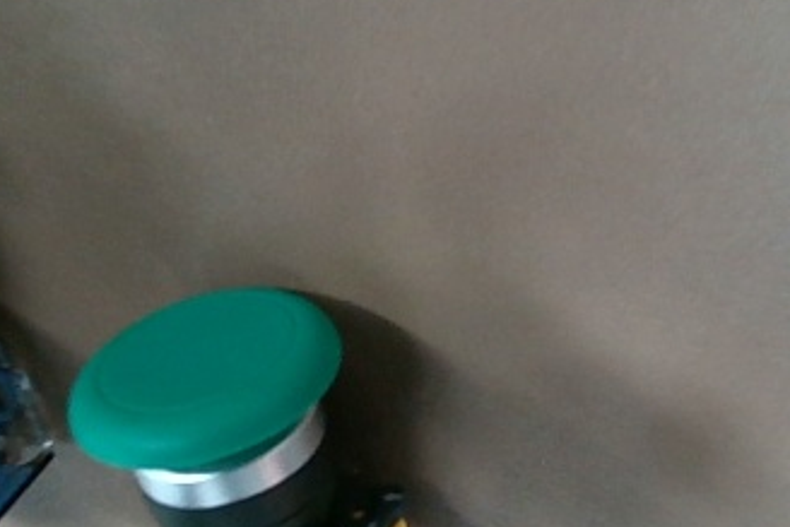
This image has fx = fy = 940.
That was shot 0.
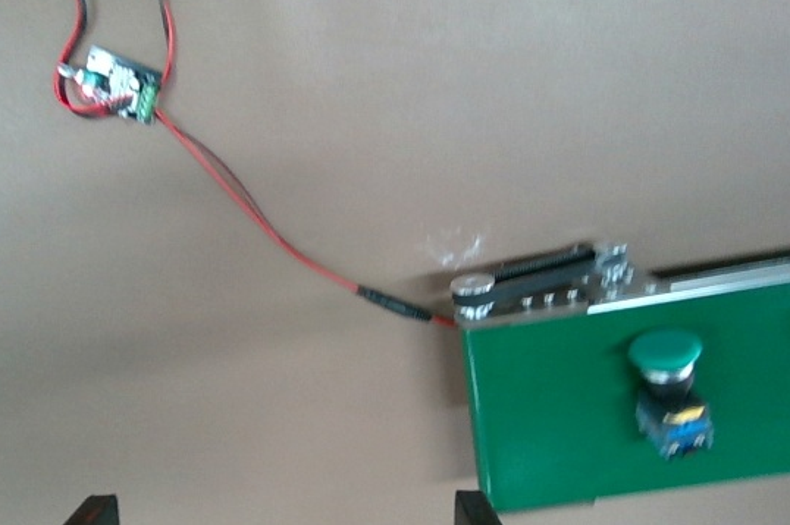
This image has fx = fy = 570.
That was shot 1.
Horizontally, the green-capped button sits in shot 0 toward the left.
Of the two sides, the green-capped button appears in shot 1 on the right.
